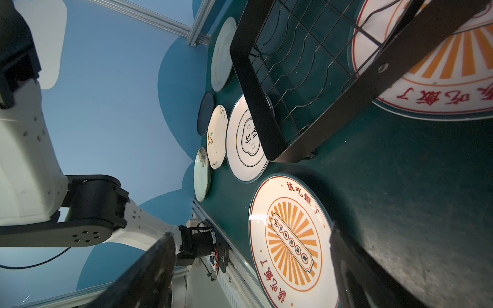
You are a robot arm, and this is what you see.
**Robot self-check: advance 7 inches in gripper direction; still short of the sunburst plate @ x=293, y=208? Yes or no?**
no

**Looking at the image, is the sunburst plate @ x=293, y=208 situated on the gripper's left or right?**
right

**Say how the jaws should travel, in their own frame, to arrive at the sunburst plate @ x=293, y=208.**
3.0 inches to the right, 5.1 inches down, 5.5 inches forward

